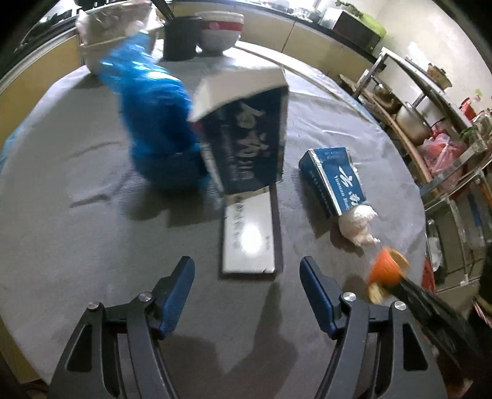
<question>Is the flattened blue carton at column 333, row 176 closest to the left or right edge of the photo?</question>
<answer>right</answer>
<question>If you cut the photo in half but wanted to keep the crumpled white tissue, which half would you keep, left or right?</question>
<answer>right</answer>
